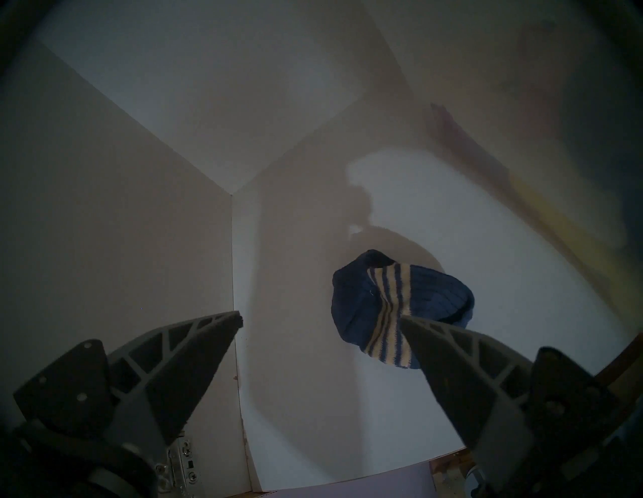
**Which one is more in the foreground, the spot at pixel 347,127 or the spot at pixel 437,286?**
the spot at pixel 437,286

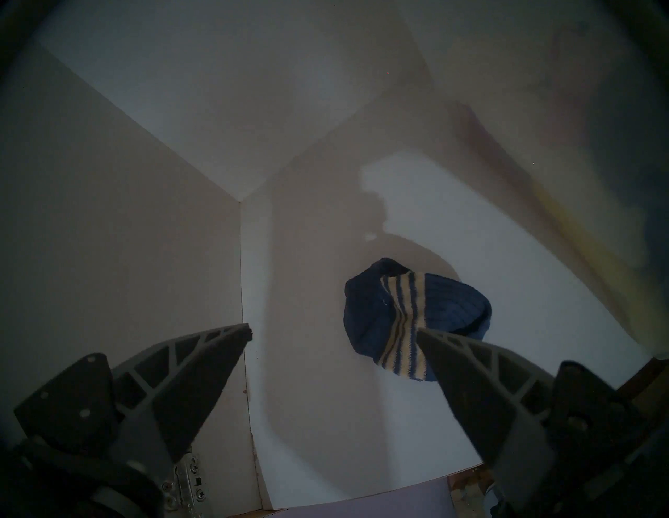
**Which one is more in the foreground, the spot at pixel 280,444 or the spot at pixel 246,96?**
the spot at pixel 280,444

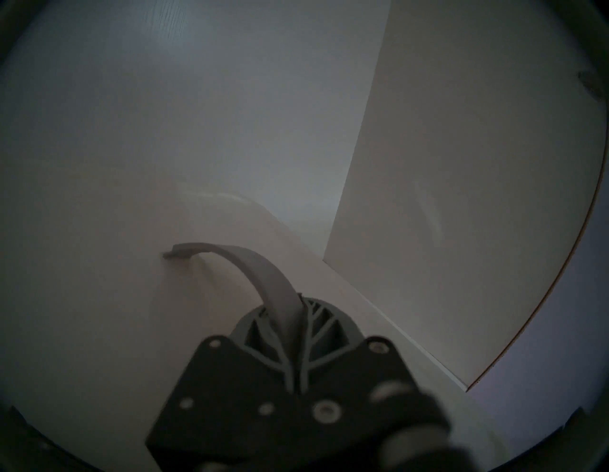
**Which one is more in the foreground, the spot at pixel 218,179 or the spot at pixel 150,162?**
the spot at pixel 150,162

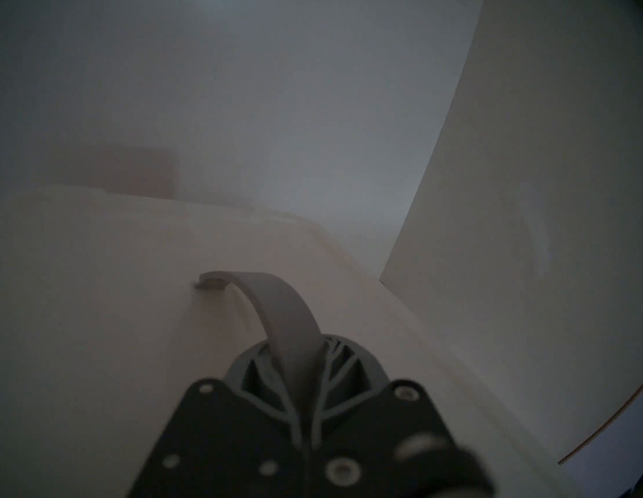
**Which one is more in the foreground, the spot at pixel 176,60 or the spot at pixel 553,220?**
the spot at pixel 176,60

